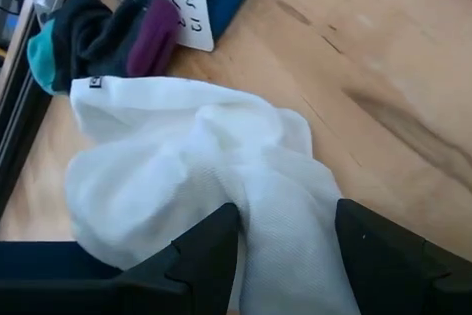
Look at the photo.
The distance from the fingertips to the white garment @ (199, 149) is 1.7 inches.
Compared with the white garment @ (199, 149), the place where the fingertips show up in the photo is lower.
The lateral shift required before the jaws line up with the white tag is 1.7 inches to the left.
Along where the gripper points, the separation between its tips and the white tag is 3.0 inches.
